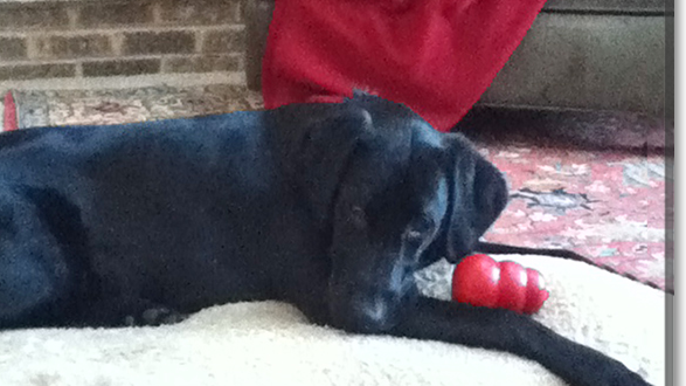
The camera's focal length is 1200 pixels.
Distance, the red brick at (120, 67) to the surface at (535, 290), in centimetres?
112.1
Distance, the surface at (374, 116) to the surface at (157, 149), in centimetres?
50.1
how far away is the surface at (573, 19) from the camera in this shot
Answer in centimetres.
306.5
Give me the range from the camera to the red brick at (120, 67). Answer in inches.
114.2
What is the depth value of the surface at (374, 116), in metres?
2.672
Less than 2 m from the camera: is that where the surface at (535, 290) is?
No
